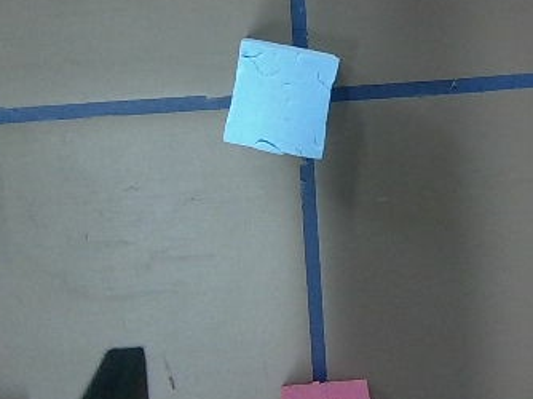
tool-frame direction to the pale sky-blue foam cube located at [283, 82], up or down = Up
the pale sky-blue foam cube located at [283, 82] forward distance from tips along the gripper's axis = 10.8 inches
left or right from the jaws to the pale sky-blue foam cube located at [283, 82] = Left
